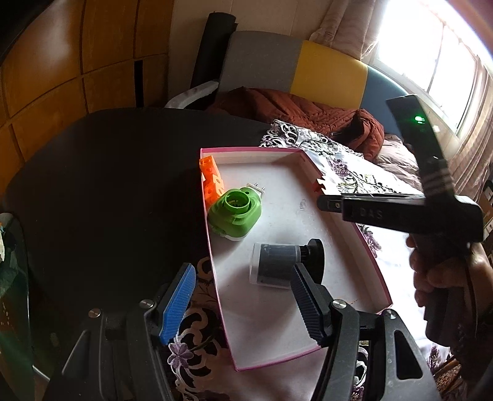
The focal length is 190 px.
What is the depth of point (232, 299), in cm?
17.6
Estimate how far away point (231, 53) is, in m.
0.728
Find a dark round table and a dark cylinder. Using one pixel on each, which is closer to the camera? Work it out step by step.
Dark round table: at (102, 185), depth ≈ 25.5 cm
Dark cylinder: at (277, 261), depth ≈ 16.3 cm
Depths: 16.3 < 25.5
Closer to the camera: dark cylinder
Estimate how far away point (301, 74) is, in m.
0.724
